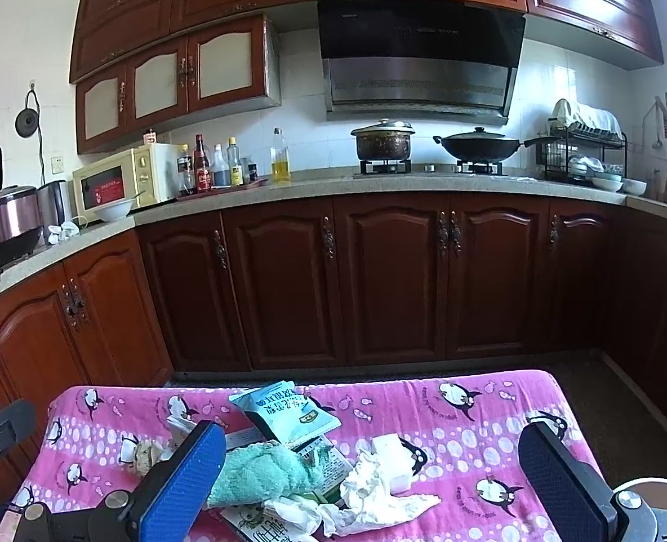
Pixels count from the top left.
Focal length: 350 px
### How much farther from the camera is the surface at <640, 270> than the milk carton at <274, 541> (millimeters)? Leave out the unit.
743

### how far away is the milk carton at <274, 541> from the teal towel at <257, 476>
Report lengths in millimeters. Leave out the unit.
66

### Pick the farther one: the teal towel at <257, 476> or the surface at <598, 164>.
surface at <598, 164>

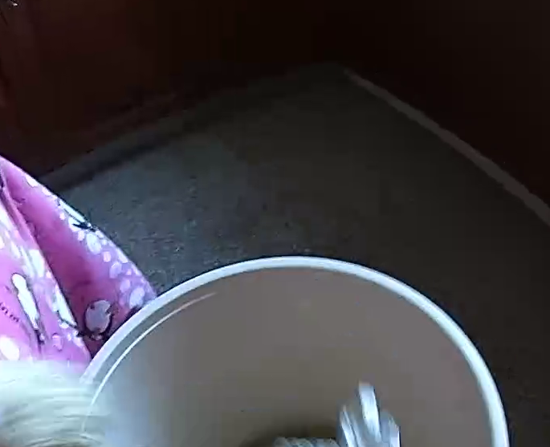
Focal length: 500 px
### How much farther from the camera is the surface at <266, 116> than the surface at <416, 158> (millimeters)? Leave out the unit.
217

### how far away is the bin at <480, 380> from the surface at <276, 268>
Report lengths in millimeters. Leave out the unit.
155

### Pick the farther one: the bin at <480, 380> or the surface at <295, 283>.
surface at <295, 283>

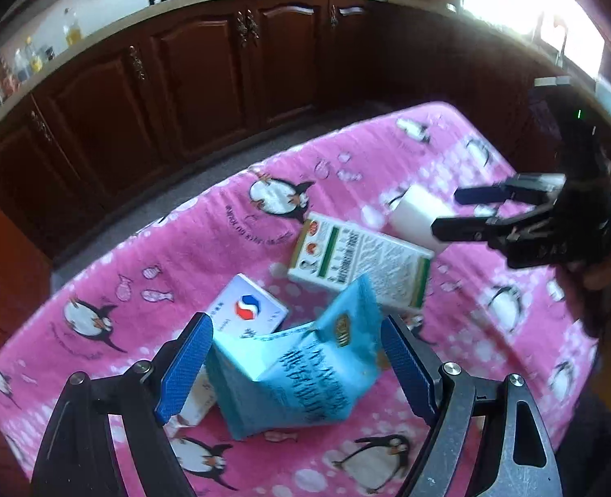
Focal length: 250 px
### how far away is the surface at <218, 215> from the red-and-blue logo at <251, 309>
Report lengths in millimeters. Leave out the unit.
75

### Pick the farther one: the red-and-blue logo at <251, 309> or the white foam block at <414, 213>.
white foam block

